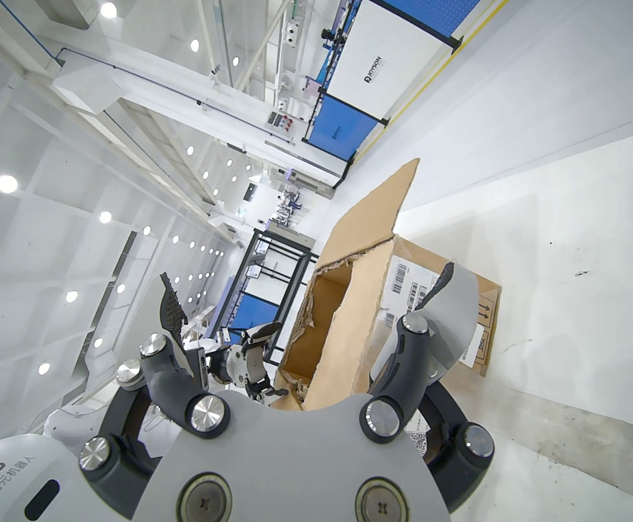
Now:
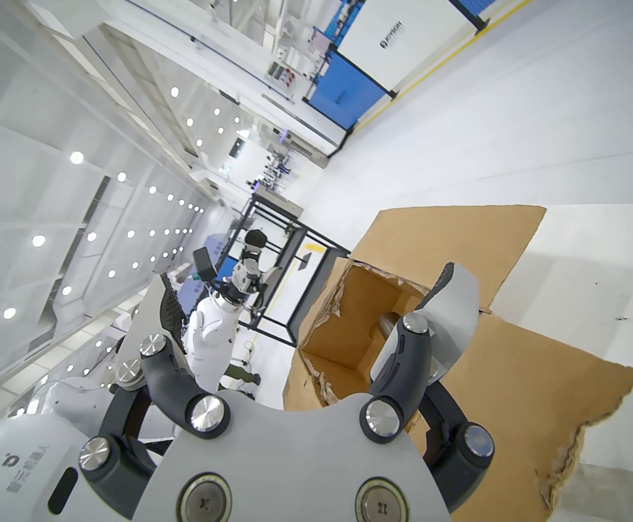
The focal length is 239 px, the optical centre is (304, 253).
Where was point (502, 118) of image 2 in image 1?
[485, 122]
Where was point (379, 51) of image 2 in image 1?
[365, 86]
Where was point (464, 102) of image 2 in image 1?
[448, 115]
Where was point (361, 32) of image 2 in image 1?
[346, 72]
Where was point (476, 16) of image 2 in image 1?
[450, 37]
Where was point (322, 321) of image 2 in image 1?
[298, 335]
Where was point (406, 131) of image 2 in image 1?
[400, 152]
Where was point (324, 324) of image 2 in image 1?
[300, 338]
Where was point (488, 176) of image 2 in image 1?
[481, 178]
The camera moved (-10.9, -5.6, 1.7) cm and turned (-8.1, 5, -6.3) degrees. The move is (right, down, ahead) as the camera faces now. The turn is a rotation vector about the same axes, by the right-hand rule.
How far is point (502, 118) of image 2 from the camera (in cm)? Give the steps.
Match in image 1: (485, 122)
Lens distortion: too large to triangulate
Depth by eye ≈ 130.9 cm
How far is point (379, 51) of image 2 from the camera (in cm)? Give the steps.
Match in image 1: (365, 86)
Lens distortion: too large to triangulate
Depth by eye ≈ 283.3 cm
